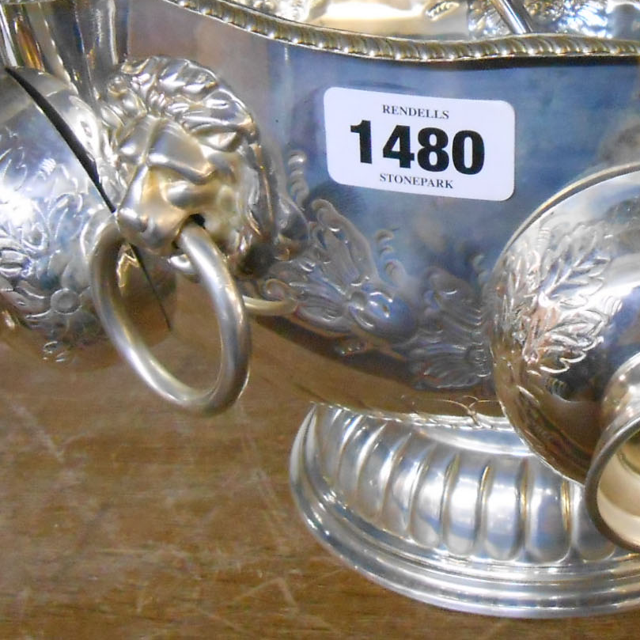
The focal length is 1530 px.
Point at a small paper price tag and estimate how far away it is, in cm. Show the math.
Pixel: (420, 144)
Edges: (327, 130), (513, 157)
Size in the image = √((513 - 327)² + (157 - 130)²) = 188 px
Physical size ≈ 4.5 cm
Depth = focal length × physical size / size in the image = 1530 × 4.5 / 188 = 36.6 cm
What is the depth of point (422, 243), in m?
0.381
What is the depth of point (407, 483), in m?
0.472
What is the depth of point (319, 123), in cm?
36.9
